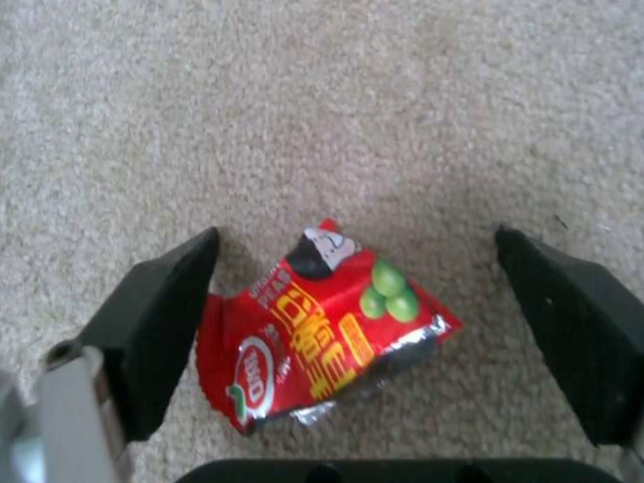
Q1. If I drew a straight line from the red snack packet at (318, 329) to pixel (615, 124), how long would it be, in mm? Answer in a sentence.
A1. My estimate is 126 mm.

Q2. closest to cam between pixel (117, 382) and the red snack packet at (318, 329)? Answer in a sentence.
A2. That's pixel (117, 382).

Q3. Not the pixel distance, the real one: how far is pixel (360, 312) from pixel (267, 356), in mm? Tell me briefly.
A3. Around 32 mm, point to point.

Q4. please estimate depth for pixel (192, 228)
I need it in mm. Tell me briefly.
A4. Approximately 140 mm.

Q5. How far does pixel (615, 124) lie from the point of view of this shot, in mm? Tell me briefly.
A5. About 124 mm.

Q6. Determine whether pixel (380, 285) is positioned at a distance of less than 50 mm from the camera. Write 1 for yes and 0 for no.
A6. 0

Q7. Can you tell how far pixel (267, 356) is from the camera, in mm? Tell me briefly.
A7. Around 109 mm.

